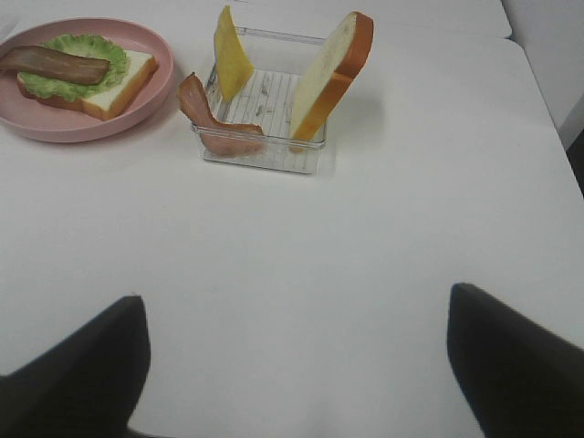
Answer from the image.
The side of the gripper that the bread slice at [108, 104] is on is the left.
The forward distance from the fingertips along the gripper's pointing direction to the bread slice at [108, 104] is 15.4 in.
